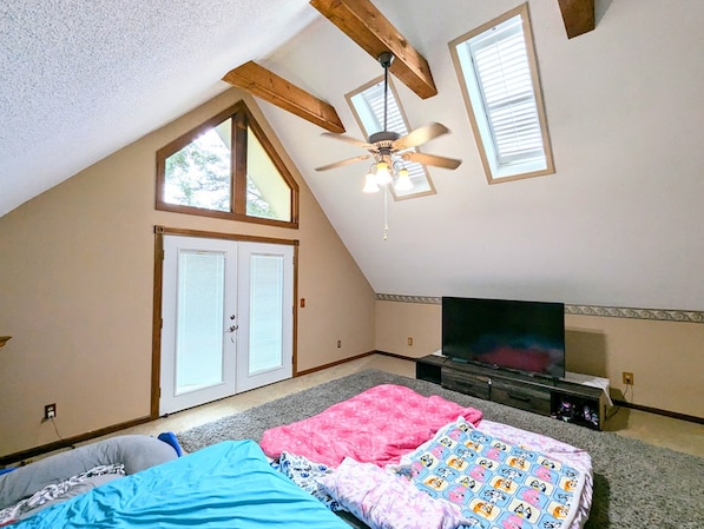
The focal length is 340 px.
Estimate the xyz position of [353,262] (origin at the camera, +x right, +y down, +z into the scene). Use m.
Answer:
(0.01, -0.04, 5.62)

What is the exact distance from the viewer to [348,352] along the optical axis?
5558 millimetres

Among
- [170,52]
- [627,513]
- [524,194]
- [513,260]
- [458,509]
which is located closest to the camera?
[170,52]

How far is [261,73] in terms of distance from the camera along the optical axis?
115 inches

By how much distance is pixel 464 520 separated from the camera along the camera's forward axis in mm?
1600

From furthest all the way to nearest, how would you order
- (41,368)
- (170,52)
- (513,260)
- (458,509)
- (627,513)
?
(513,260) > (41,368) > (627,513) > (458,509) > (170,52)

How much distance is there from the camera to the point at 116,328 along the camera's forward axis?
3113 mm

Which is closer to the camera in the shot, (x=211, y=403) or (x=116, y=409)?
(x=116, y=409)

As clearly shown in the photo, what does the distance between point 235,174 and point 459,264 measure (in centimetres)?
301

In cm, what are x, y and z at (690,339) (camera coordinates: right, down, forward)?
(335, 75, 353)

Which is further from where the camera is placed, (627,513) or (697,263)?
(697,263)

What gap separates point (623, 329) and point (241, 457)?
4.17 metres

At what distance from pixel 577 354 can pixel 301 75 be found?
440cm

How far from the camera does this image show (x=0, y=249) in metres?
2.54

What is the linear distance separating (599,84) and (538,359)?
2752mm

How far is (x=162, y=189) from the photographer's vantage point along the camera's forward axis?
3417 mm

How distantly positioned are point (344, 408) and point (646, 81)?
3207mm

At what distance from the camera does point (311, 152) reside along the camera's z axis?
4.22 m

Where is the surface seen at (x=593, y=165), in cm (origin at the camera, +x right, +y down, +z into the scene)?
(197, -81, 287)

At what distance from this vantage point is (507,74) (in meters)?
2.73

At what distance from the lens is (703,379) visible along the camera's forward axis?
347cm

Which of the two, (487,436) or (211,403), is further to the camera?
(211,403)

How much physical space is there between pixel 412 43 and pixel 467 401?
3548 millimetres
